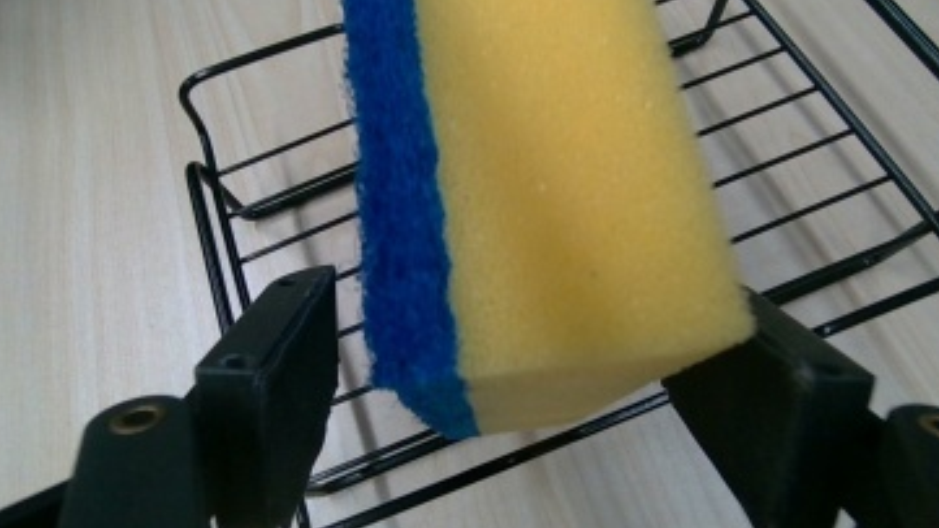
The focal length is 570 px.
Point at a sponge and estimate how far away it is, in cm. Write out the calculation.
Location: (552, 290)
Opposite edges: (358, 197), (703, 173)
Span in pixels = √((703 − 358)² + (197 − 173)²) = 346 px
Actual span ≈ 3.4 cm
Distance = focal length × actual span ÷ span in pixels = 570 × 3.4 ÷ 346 = 5.6 cm
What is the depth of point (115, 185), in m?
0.240
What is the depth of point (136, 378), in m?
0.206
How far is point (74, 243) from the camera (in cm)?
23.2
